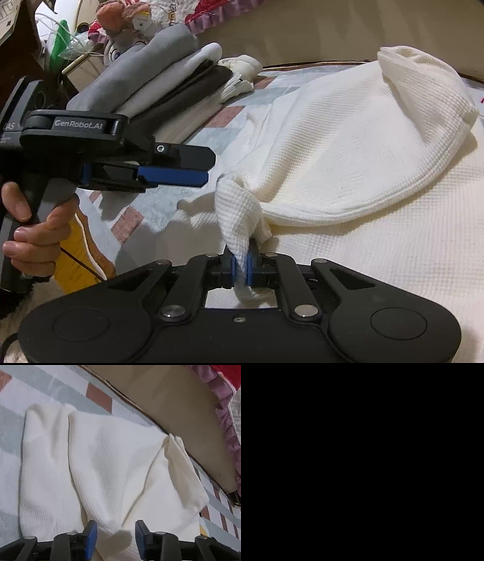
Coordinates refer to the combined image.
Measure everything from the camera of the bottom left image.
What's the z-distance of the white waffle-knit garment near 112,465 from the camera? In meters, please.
Estimated at 0.246 meters.
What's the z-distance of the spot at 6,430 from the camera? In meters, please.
Estimated at 0.209 meters.
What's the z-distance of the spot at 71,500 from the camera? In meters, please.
Estimated at 0.225 meters.
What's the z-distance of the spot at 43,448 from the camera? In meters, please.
Estimated at 0.233 meters.
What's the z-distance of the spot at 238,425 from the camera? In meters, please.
Estimated at 0.552 meters.
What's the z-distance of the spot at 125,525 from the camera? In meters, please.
Estimated at 0.228 meters.
